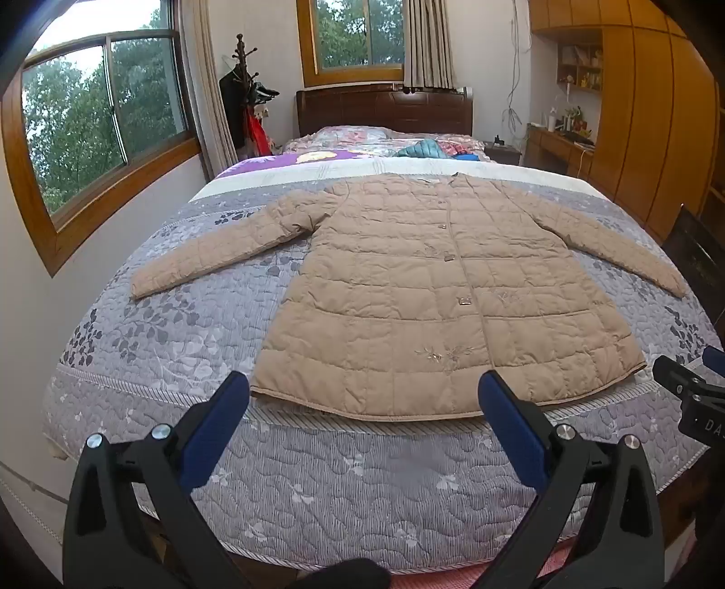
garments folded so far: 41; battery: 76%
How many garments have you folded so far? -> I have folded 41 garments so far.
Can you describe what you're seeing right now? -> I see a bedroom where a quilted garment is laid out on a patterned bed cover, with windows, wooden cabinets and gripper fingers also in view.
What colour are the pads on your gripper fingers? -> Dark blue.
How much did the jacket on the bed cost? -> I can't tell from the photo.
So which is further, the spot at pixel (450,239) or the spot at pixel (493,127)? -> the spot at pixel (493,127)
